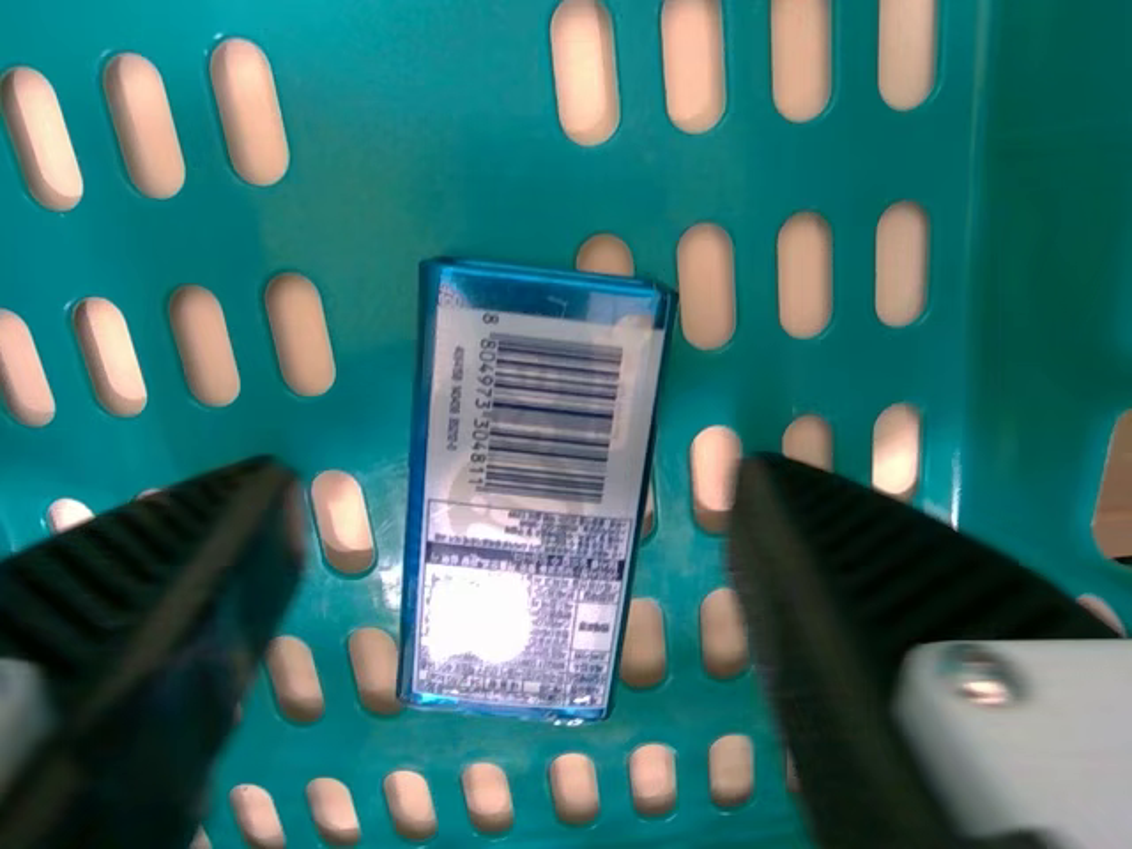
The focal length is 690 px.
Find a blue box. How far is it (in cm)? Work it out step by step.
Position in the image: (533, 497)
Opposite edges: (409, 481), (640, 502)
Size in pixels = √((640 - 409)² + (502 - 481)²) = 232 px
Actual size ≈ 3.9 cm
Distance = focal length × actual size / size in pixels = 690 × 3.9 / 232 = 11.6 cm
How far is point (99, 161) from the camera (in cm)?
11.6
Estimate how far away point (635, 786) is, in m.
0.160
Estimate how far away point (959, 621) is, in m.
0.076
